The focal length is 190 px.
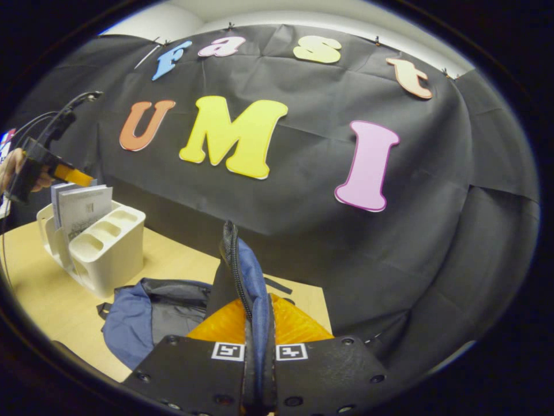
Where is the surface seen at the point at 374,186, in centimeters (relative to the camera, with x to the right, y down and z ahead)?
(28.9, -7.7, 50.9)

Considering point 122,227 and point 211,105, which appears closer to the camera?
point 122,227

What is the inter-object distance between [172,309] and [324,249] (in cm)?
48.7

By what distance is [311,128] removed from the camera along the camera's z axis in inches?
21.74

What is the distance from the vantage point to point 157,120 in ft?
2.066

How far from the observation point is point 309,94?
547mm

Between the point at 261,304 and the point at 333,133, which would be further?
the point at 333,133

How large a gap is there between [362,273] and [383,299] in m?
0.162

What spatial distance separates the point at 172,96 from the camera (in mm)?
613

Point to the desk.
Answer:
(49,294)

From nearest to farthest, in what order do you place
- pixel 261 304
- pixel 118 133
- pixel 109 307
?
pixel 261 304 < pixel 109 307 < pixel 118 133

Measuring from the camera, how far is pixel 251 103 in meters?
0.575

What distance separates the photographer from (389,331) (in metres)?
0.516

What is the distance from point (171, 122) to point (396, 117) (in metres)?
0.849

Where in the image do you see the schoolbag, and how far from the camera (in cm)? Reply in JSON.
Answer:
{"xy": [152, 314], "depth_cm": 28.3}

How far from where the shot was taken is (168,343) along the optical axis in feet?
0.166

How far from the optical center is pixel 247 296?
0.112m

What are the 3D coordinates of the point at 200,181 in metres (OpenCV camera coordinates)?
(-0.268, -0.112, 0.631)

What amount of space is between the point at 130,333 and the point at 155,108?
0.959 meters
